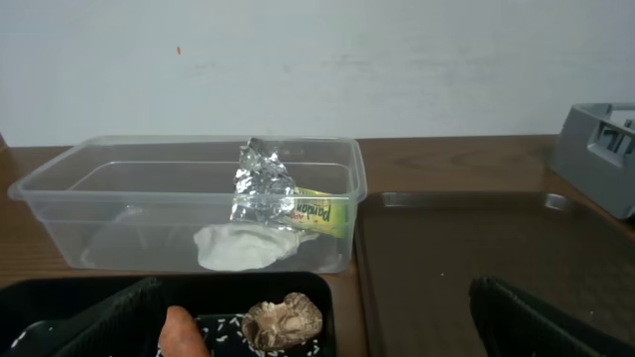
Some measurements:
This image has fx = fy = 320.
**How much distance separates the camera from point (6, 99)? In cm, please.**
I'd estimate 55.8 centimetres.

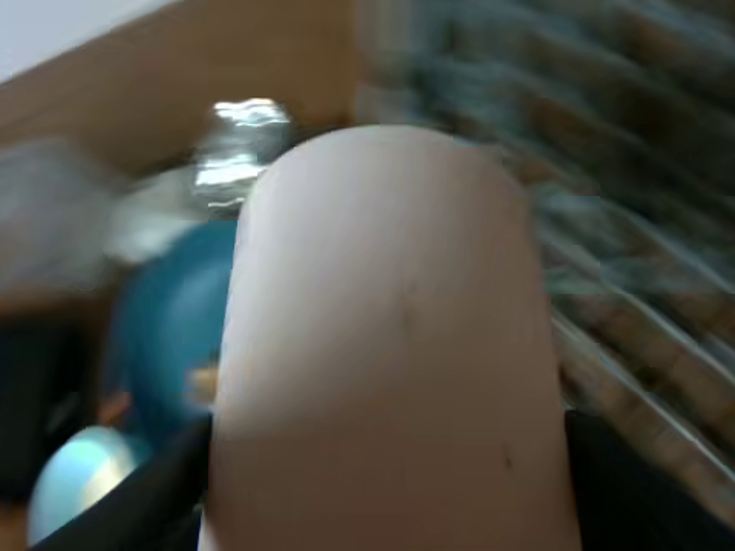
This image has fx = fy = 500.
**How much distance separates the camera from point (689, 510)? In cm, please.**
I'd estimate 6.0 centimetres.

